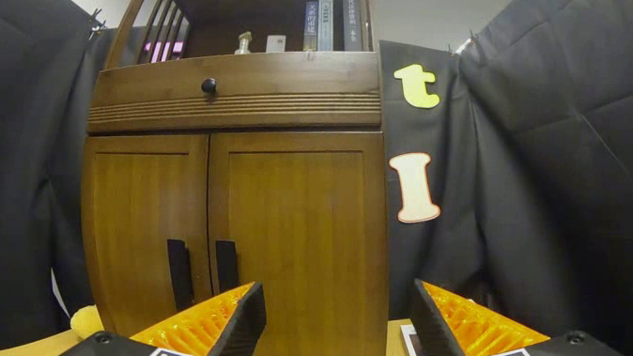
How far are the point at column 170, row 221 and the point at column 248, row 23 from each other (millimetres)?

693 millimetres

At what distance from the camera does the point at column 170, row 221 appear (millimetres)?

438 millimetres

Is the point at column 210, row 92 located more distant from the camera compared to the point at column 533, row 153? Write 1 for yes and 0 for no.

0

